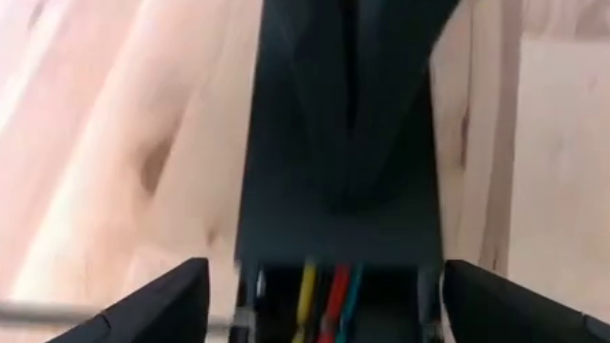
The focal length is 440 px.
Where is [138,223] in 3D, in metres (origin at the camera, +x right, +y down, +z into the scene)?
(-0.068, 0.021, 0.177)

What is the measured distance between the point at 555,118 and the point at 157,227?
16.2 centimetres

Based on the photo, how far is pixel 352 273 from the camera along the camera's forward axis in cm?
10.9

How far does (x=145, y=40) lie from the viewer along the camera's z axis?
0.23 m

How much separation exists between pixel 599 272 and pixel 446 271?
7.1 cm

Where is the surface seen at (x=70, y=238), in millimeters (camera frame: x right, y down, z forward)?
(-96, 27, 177)

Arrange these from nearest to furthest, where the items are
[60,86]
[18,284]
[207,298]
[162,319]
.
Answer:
[162,319] < [207,298] < [18,284] < [60,86]

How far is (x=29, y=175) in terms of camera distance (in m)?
0.19

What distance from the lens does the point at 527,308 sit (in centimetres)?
7.7

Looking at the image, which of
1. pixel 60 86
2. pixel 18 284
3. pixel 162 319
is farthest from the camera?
pixel 60 86

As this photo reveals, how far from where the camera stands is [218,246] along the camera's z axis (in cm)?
16.7

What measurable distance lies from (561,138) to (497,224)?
4.6 centimetres

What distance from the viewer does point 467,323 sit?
0.09 metres

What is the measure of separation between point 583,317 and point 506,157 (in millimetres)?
102

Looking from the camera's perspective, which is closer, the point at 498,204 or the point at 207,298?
the point at 207,298

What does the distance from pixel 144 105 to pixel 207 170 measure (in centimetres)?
5.1

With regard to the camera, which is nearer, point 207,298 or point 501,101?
point 207,298

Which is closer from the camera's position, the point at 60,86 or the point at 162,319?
the point at 162,319

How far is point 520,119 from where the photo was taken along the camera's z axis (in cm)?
17.6

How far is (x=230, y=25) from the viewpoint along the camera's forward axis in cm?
22.8

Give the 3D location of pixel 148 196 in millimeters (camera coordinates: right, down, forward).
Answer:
(-65, 10, 183)

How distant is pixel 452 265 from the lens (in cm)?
10.4

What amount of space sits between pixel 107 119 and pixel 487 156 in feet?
0.55
